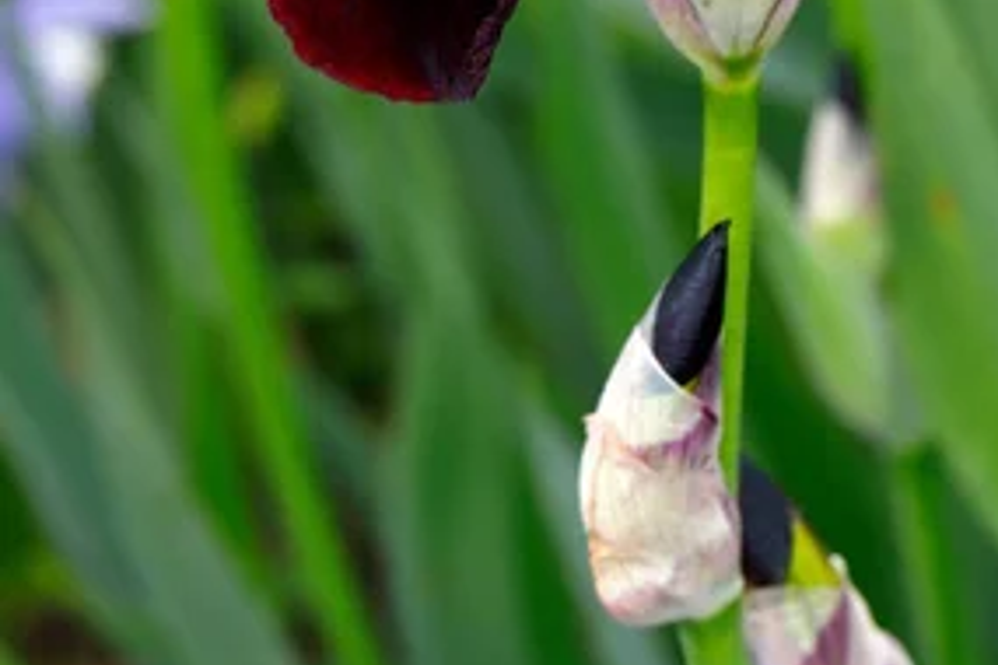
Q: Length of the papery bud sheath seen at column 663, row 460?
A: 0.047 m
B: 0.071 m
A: A
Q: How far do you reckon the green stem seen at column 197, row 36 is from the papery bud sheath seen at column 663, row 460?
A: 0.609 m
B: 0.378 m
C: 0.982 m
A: B
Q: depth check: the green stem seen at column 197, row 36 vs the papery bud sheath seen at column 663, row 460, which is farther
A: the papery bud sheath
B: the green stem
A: B
